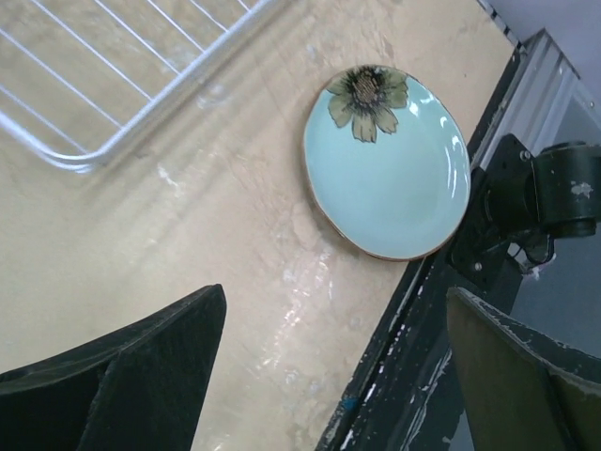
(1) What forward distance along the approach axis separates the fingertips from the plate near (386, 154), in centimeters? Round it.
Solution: About 26cm.
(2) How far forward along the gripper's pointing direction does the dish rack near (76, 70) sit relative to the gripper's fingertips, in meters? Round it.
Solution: Something like 0.20m.
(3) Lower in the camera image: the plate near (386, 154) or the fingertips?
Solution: In the camera image, the fingertips appear lower than the plate near (386, 154).
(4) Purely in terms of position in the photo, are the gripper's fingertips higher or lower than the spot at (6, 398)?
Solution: The gripper's fingertips are higher in the photo.
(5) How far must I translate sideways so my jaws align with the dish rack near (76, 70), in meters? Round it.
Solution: 0.20m left, approximately.
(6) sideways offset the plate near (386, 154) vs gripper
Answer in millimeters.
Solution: That's 40mm right.
